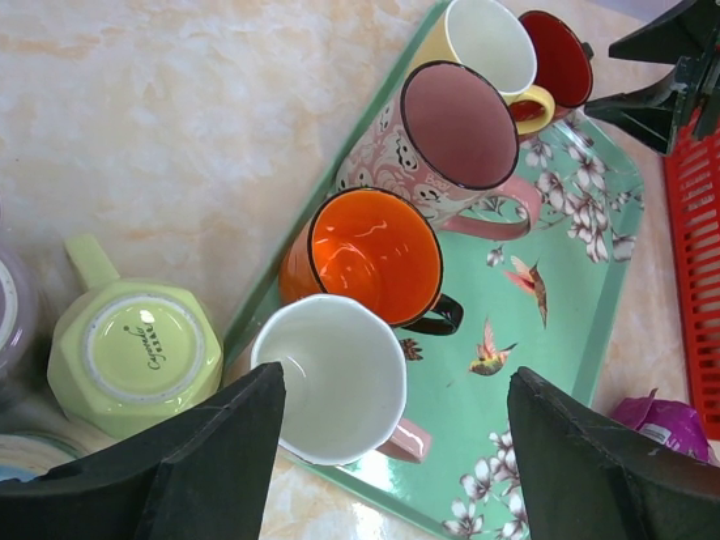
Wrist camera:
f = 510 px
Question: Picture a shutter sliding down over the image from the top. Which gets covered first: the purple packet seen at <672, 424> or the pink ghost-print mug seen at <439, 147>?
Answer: the pink ghost-print mug

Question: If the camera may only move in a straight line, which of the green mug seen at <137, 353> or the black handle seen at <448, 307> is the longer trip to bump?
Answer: the black handle

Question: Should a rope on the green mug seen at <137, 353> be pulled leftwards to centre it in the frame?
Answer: no

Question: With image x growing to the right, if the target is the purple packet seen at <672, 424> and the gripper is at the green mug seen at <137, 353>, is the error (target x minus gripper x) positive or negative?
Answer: positive

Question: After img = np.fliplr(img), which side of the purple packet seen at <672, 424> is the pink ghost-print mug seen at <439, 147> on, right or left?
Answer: right

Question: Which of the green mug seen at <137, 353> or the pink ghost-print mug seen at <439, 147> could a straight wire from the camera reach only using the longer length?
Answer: the pink ghost-print mug

